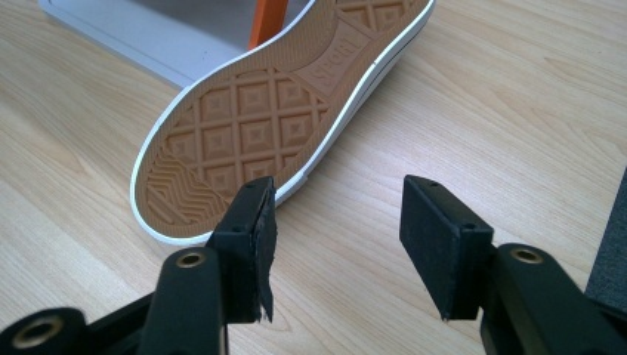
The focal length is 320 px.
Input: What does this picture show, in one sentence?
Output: It shows your open black gripper over a light wood-grain surface, near a shoe with its brown patterned sole facing you.
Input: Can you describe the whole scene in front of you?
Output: A shoe is turned so that its brown patterned sole with a white edge faces you, on a light wood-grain surface. Behind it are a pale grey flat object and a slim orange piece, and a dark grey edge shows at the right. Your two black gripper fingers are open in the foreground, with nothing held between them.
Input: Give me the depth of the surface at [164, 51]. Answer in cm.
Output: 27.7 cm
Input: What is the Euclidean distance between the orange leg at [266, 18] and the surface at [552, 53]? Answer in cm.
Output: 23.8 cm
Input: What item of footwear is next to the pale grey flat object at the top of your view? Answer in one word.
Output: Shoe
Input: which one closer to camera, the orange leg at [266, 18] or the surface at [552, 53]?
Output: The orange leg at [266, 18]
